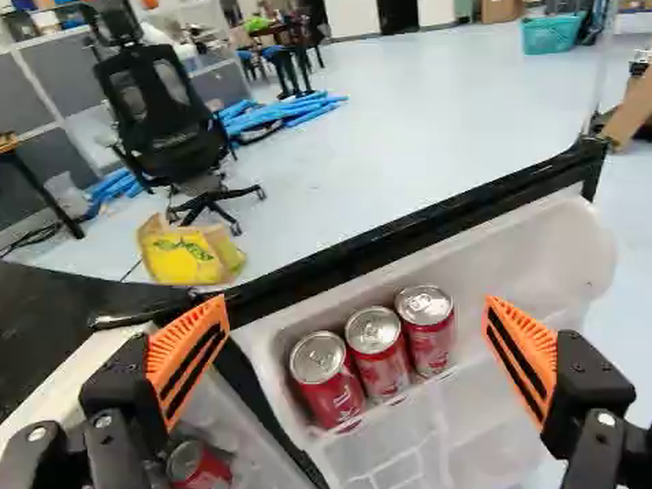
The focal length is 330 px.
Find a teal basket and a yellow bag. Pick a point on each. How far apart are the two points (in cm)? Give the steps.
Teal basket: pixel (552, 36), depth ≈ 338.1 cm
Yellow bag: pixel (182, 252), depth ≈ 146.5 cm
Gap in the image plane ≈ 357.3 cm
Depth gap = 338.1 − 146.5 = 191.6 cm
Distance = √(gap in the image plane² + depth gap²) = √(357.3² + 191.6²) = 405.4 cm
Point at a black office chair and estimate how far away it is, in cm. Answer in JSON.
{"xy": [161, 118], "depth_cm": 155.6}
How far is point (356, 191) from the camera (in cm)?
200.8
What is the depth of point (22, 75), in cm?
218.9
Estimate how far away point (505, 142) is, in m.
2.125
